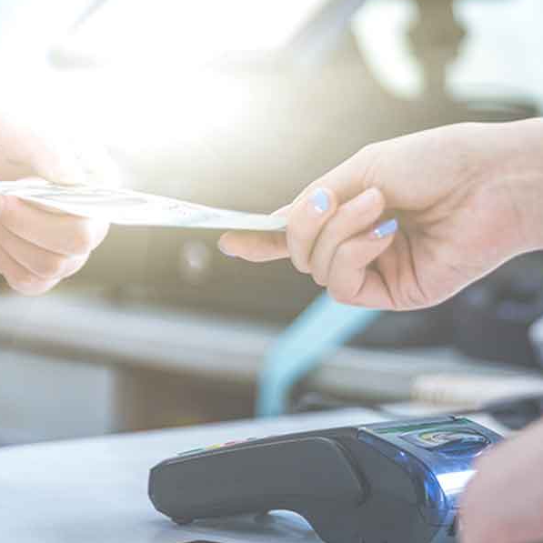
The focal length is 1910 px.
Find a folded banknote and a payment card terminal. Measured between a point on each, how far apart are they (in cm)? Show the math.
Folded banknote: at (132, 206), depth ≈ 90.3 cm
Payment card terminal: at (337, 481), depth ≈ 87.1 cm
Gap in the image plane ≈ 15.9 cm
Depth gap = 90.3 − 87.1 = 3.2 cm
Straight-line distance = √(gap in the image plane² + depth gap²) = √(15.9² + 3.2²) = 16.2 cm
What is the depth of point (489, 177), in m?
0.996
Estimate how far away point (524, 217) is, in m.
1.001
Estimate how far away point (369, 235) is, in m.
0.988
